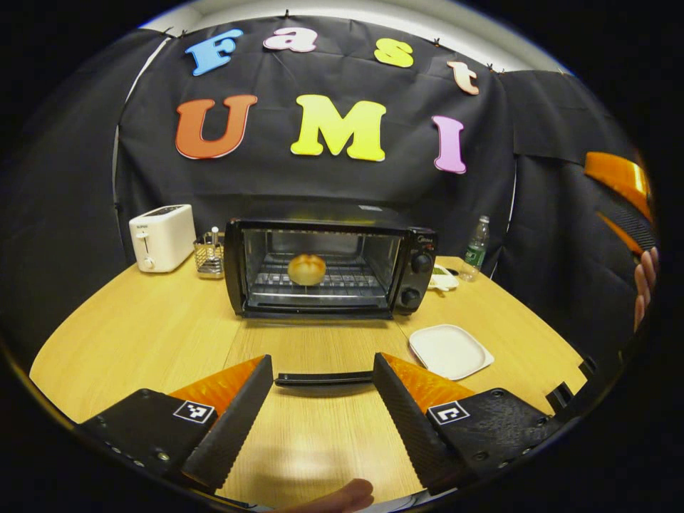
How far is the white toaster near <162, 237> from me, looking through this camera (centimeters)? Answer in a sentence.

Along the camera's viewing axis, the white toaster near <162, 237> is 39.5 cm out.

Let me know the depth of the bottle near <477, 249>. Measure in centimeters. Answer in a sentence.

Looking through the camera, the bottle near <477, 249> is about 54.6 cm away.

How far from the camera would you say the white plate near <450, 351> is (centimeters)? Answer in a sentence.

The white plate near <450, 351> sits 31.4 cm from the camera.

Is the spot at pixel <194, 161> less than 100 cm away from where the picture was taken? (Y/N)

Y.

Based on this photo, what's the distance between the white plate near <450, 351> and the bottle near <477, 249> (centimeters)? Answer in a sentence.

The distance of the white plate near <450, 351> from the bottle near <477, 249> is about 35.9 cm.

Would you say the small dish near <443, 279> lies more than 100 cm from where the camera is? (Y/N)

N.

Is the camera closer to the spot at pixel <138, 201> than to the spot at pixel <341, 394>? (Y/N)

N.

how much behind the spot at pixel <405, 288> is the spot at pixel <242, 158>
Measure in centimeters. Answer in a sentence.

From the camera, the spot at pixel <242, 158> is more distant than the spot at pixel <405, 288> by 27.7 cm.

